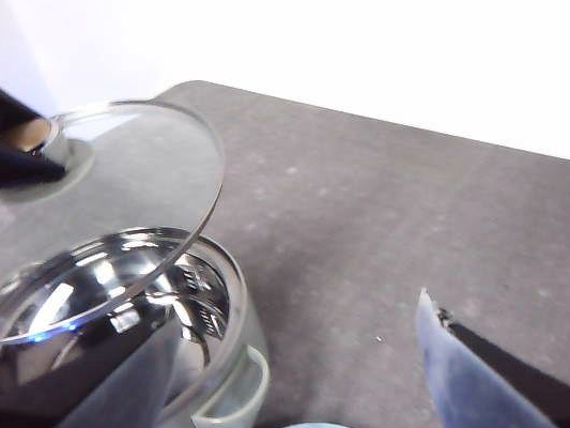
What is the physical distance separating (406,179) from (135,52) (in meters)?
0.764

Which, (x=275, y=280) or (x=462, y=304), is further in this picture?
(x=275, y=280)

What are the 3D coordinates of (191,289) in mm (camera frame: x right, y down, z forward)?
(-99, 80, 514)

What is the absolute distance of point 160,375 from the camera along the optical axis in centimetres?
11.4

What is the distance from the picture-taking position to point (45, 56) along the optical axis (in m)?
1.399

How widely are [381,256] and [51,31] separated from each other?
1.140 meters

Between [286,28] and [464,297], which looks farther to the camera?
[286,28]

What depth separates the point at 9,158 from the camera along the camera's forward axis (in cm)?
26.6

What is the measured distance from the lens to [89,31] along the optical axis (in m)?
1.212

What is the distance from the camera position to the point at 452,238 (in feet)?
2.045

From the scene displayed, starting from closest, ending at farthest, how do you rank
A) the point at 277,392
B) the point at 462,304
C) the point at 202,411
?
the point at 202,411, the point at 277,392, the point at 462,304

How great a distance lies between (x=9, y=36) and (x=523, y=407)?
151.0 centimetres

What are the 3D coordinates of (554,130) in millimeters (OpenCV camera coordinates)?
(398, -124, 706)

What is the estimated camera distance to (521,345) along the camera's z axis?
1.622 feet

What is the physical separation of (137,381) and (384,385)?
1.394 ft

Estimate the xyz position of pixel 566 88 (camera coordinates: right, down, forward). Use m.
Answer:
(0.391, -0.175, 0.665)

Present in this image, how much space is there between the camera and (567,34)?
0.626m

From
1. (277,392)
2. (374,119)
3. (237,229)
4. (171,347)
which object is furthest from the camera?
(374,119)

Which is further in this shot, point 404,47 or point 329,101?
point 329,101

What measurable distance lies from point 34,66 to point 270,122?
0.850 meters

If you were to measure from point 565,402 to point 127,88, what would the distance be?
1318mm

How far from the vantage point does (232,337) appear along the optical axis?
39.4 centimetres

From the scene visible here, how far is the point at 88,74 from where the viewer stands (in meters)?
1.333
